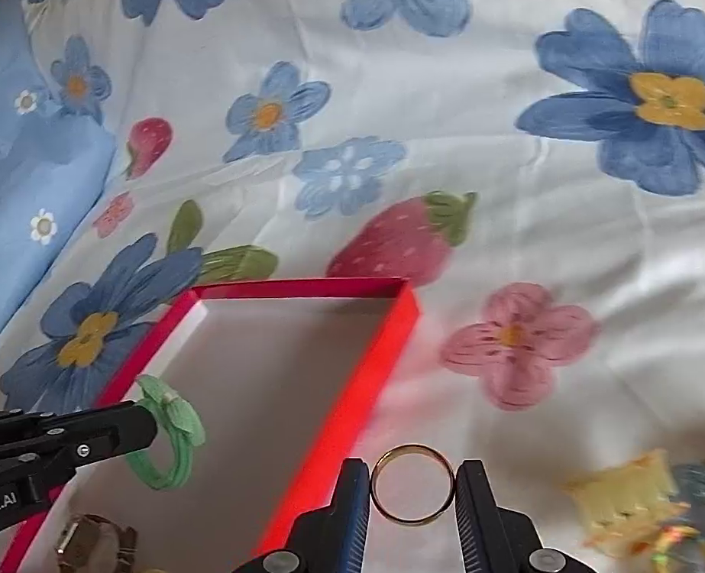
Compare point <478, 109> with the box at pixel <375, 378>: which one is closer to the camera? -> the box at pixel <375, 378>
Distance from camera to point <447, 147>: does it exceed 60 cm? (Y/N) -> N
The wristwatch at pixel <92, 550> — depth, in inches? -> approx. 9.2 in
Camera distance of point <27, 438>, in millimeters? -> approx. 166 mm
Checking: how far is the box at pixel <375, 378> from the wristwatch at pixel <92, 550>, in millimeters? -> approx. 217 mm
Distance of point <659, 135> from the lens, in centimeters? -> approx. 31.8 cm
